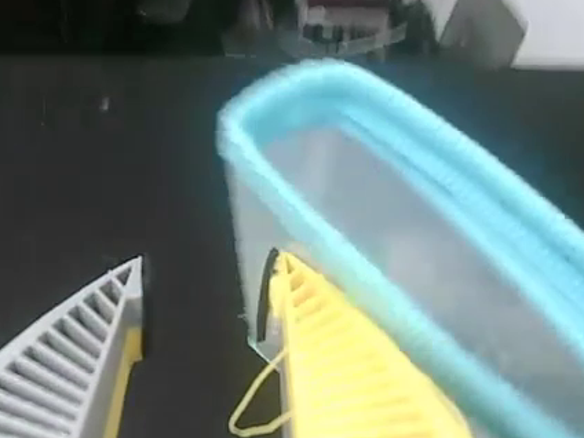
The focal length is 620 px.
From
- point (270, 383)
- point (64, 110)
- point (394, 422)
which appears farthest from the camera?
point (64, 110)

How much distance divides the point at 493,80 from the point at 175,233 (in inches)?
12.13

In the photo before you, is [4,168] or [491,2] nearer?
[4,168]

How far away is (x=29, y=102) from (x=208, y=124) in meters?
0.133

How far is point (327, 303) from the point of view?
0.122m

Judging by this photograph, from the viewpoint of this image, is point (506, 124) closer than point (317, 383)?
No

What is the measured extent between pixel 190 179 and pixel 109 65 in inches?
5.77

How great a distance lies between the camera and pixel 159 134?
432 millimetres

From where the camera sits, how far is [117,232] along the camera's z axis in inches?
14.42

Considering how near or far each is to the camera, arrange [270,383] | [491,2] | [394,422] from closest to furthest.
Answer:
1. [394,422]
2. [270,383]
3. [491,2]

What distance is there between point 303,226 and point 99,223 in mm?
266

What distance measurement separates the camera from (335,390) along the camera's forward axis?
0.317 ft

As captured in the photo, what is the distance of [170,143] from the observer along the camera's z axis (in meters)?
0.427

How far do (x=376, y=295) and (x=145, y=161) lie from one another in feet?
1.035

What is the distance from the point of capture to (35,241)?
352 millimetres

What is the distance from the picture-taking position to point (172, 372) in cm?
31.0

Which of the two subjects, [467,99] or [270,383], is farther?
[467,99]

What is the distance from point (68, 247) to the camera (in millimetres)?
353

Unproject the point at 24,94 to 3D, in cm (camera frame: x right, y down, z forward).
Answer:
(-19.8, -9.2, 44.4)

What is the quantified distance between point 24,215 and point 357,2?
1420mm

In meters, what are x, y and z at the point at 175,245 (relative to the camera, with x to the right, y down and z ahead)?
(-0.068, 0.016, 0.365)

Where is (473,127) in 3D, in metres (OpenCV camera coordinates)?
(0.133, -0.068, 0.483)

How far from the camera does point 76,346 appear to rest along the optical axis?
0.365ft
